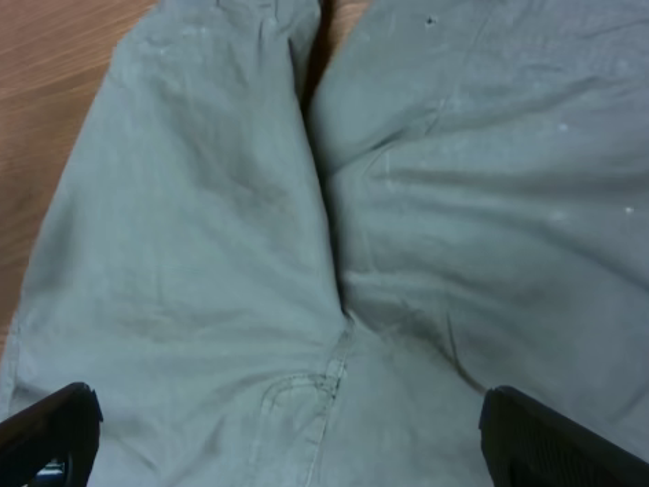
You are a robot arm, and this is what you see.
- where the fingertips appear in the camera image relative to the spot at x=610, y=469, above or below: above
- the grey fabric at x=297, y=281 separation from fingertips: 20.2 centimetres
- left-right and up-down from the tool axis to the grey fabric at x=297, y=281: right: 0.5 centimetres, down: 7.3 centimetres
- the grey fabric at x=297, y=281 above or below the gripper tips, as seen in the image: above
